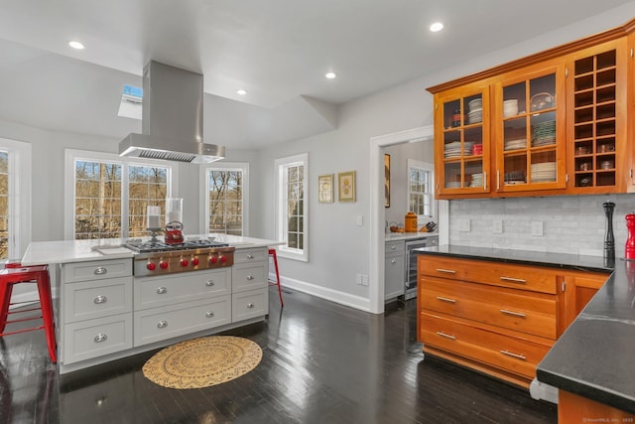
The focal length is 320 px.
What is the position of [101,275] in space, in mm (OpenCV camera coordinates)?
(-1722, 507, 2574)

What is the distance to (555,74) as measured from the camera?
90.6 inches

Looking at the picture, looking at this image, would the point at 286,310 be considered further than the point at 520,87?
Yes

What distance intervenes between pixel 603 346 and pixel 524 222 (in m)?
2.31

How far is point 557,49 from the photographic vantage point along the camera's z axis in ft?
7.43

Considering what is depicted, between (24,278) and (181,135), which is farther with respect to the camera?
(181,135)

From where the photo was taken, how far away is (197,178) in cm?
568

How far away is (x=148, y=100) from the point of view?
312 centimetres

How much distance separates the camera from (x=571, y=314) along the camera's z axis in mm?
2016

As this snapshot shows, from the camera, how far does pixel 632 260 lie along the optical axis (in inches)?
81.3

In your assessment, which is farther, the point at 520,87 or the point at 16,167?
the point at 16,167

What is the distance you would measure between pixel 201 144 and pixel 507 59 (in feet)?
9.73

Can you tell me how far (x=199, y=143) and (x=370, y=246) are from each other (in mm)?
2271

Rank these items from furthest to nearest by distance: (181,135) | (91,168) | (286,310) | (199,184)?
(199,184)
(91,168)
(286,310)
(181,135)

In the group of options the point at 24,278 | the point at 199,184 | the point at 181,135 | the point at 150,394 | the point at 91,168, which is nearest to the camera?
the point at 150,394

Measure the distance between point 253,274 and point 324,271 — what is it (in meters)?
1.34

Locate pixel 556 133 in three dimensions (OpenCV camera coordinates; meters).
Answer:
(1.70, -0.56, 2.29)

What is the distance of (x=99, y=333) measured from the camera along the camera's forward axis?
256 centimetres

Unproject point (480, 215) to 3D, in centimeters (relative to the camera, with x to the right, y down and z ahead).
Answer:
(150, 4, 296)

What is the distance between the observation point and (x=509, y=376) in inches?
90.0

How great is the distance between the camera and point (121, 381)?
235cm

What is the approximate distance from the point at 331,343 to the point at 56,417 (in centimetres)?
202

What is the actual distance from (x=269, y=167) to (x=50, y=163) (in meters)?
3.08
